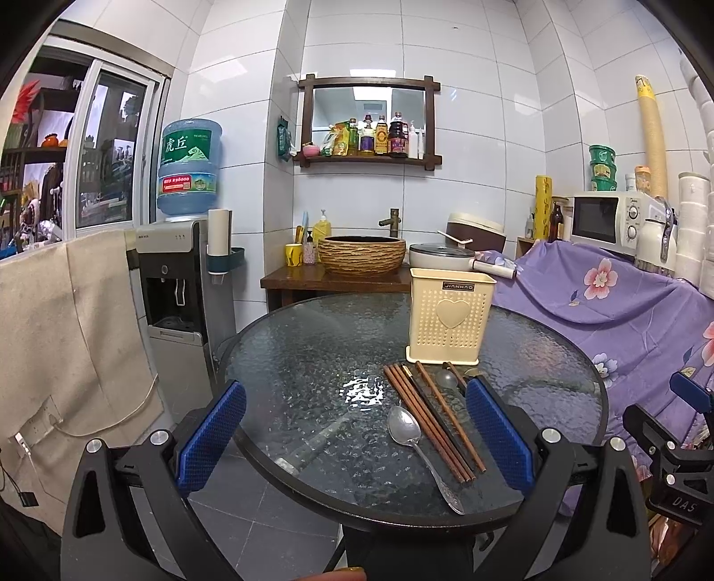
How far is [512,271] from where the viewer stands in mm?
897

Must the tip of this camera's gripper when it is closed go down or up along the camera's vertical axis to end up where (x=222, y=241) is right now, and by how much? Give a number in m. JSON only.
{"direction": "up", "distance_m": 0.243}

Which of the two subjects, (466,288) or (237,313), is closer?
(466,288)

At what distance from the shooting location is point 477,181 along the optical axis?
130.0 cm

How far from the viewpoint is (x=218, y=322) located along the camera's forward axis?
40.19 inches

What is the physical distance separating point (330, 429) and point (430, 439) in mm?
122

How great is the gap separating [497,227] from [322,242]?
0.84 meters

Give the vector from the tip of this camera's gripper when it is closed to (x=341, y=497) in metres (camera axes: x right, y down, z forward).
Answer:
(-0.014, 0.154, 0.083)

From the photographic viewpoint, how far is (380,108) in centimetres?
121.9

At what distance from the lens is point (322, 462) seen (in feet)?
0.84

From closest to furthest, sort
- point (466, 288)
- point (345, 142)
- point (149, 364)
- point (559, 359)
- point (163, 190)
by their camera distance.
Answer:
point (466, 288) < point (559, 359) < point (163, 190) < point (149, 364) < point (345, 142)

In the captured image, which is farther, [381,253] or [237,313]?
[237,313]

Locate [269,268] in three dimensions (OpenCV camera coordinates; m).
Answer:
(-0.382, -0.142, 1.153)

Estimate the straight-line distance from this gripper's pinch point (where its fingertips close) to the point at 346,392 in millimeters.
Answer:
274

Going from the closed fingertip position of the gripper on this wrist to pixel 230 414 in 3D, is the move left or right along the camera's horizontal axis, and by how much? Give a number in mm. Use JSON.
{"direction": "left", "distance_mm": 51}

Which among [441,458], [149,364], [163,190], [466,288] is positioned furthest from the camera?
[149,364]

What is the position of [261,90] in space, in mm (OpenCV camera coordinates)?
(-410, -903, 869)

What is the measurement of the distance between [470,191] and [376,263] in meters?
0.75

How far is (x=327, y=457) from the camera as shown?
0.27 metres

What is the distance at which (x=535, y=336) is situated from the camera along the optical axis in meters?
0.57

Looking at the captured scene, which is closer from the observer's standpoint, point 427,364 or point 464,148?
point 427,364

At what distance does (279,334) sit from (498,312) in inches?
24.17

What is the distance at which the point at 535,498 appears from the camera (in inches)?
1.72

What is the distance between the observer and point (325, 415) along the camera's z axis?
13.13 inches

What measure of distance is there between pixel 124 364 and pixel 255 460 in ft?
3.16

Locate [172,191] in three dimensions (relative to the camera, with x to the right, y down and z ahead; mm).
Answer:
(-678, -403, 781)

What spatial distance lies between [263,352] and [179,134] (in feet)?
2.90
